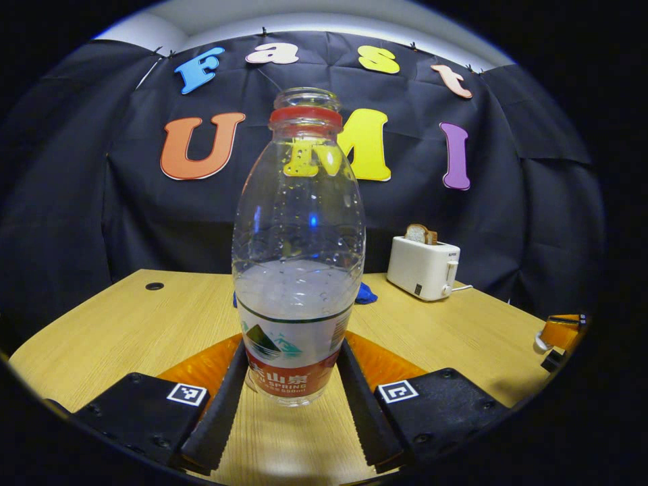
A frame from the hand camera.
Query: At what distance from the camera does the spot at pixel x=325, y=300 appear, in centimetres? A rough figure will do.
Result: 8 centimetres
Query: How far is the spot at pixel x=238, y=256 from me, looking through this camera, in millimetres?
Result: 86 millimetres
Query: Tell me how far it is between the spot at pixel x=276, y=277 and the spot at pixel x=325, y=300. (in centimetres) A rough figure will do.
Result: 2 centimetres
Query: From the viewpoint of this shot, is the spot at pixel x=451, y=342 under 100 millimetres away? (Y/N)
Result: N
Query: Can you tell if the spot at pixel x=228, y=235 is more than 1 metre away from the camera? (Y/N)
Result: N
